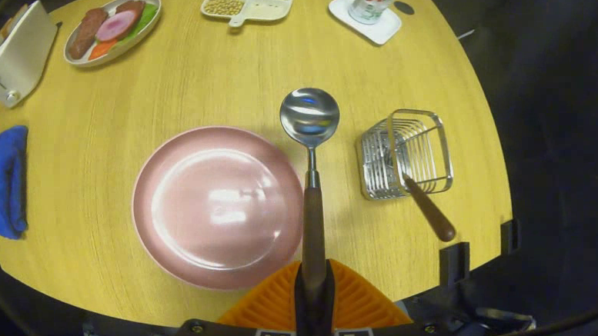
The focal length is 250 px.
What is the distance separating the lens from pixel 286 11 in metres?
0.351

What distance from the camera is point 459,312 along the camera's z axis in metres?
1.090

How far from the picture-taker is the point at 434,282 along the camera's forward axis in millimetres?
313

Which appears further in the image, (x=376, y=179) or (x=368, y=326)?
(x=376, y=179)

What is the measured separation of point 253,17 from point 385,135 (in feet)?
0.996

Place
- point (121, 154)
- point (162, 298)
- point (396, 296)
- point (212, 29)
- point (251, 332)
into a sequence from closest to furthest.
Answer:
point (251, 332), point (162, 298), point (121, 154), point (396, 296), point (212, 29)

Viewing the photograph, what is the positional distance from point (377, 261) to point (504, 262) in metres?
0.964

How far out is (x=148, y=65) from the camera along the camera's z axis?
0.299 meters

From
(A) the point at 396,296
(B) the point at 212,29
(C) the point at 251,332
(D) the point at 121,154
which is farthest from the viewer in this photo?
(B) the point at 212,29

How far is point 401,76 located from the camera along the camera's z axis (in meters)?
0.385

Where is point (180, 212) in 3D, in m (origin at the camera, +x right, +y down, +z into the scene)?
(-0.140, 0.059, 0.263)

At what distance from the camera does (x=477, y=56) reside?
1.864ft

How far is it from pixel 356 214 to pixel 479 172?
0.873 feet

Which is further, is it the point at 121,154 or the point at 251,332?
the point at 121,154

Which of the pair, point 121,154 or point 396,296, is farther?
point 396,296

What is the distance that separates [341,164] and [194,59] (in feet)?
0.931

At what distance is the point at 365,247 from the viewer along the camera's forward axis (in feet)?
1.008

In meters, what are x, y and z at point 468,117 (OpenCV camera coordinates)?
(0.333, -0.112, 0.395)

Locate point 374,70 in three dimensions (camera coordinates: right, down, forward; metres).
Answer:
(0.125, -0.188, 0.376)

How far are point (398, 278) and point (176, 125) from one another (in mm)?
391

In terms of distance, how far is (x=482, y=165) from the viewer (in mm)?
376

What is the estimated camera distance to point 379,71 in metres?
0.377

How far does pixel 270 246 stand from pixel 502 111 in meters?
0.770
